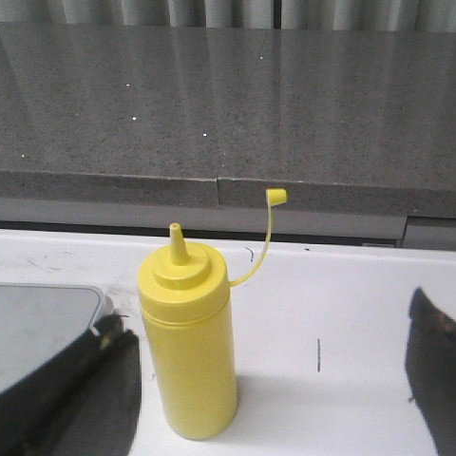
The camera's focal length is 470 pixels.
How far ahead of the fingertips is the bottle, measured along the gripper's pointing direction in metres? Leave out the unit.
0.16
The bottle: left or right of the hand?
left
